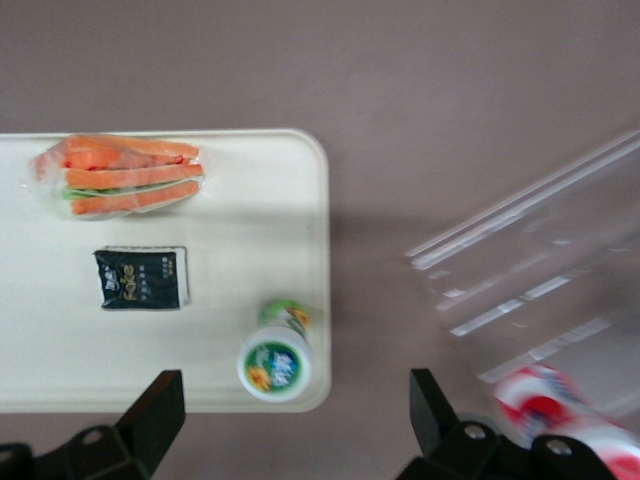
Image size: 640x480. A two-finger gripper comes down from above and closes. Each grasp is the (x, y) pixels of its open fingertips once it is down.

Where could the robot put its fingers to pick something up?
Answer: [[233, 337], [325, 361]]

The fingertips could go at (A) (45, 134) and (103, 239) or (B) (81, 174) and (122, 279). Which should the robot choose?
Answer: A

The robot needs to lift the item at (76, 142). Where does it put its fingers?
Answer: [[79, 122], [129, 228]]

